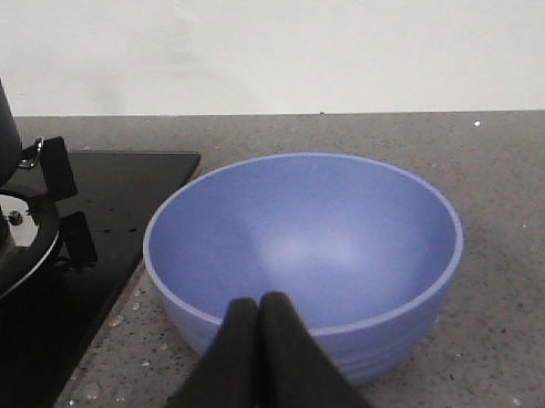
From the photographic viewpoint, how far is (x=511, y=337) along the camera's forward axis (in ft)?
0.94

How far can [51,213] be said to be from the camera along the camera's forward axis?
1.298 ft

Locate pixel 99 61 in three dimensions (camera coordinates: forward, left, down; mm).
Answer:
(582, 188, -155)

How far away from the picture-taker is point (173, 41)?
55.9 cm

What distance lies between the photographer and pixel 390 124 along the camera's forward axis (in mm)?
519

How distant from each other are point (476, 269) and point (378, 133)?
20.3 centimetres

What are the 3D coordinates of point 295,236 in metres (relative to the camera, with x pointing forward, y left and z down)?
(0.335, -0.014, 0.020)

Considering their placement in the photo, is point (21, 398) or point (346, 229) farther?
point (346, 229)

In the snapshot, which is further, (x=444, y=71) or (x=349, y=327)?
(x=444, y=71)

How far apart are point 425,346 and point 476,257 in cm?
8.7

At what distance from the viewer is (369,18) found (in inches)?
20.48

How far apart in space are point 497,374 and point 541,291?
0.07 metres

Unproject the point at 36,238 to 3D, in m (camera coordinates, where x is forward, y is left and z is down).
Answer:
(0.370, 0.162, 0.023)

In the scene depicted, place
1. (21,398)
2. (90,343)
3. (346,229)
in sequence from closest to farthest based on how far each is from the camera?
(21,398)
(90,343)
(346,229)

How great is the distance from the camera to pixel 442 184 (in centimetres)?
42.2

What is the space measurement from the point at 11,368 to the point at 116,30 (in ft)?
1.27

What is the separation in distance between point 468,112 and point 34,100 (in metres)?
0.47

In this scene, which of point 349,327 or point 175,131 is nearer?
point 349,327

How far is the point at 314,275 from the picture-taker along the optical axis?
0.32m

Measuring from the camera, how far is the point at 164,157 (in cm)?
48.4

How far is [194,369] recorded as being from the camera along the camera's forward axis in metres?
0.09

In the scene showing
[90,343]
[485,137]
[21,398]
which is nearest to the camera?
[21,398]

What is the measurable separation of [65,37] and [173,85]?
123 mm
